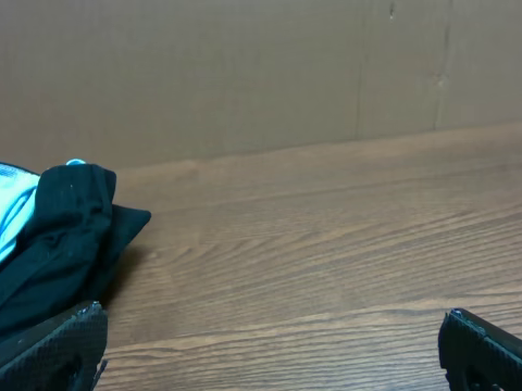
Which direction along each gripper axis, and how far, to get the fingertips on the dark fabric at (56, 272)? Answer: Left by 6.0 in / down by 3.2 in / forward by 4.9 in.
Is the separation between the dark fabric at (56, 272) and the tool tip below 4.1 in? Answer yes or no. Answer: No.
